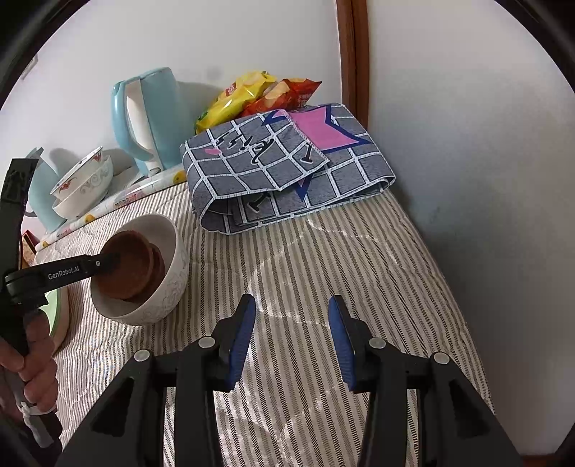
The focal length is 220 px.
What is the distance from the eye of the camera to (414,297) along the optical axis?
17.6 centimetres

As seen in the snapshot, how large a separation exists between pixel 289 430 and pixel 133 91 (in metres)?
0.448

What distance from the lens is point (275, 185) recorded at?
243 millimetres

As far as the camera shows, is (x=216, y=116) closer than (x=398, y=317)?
No

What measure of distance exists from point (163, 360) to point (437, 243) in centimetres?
40.9

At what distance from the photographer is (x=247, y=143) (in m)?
0.266

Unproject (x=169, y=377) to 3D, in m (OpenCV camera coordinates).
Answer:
(-0.045, 0.049, 0.061)

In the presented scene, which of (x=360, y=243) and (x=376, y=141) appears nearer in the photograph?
(x=360, y=243)

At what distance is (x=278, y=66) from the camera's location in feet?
1.163

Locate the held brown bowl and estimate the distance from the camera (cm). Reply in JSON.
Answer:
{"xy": [126, 266], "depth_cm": 17.0}

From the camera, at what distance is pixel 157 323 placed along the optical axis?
0.590ft

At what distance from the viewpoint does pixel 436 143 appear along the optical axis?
262 millimetres

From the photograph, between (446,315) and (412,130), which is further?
(412,130)

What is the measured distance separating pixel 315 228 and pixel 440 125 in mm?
249

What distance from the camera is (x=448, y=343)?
0.144m

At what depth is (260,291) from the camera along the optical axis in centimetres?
19.5

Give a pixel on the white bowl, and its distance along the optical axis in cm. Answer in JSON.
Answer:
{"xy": [165, 287], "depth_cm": 14.9}

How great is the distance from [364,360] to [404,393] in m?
0.022

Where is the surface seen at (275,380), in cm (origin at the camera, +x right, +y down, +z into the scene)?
(-1.3, 10.5, 14.7)
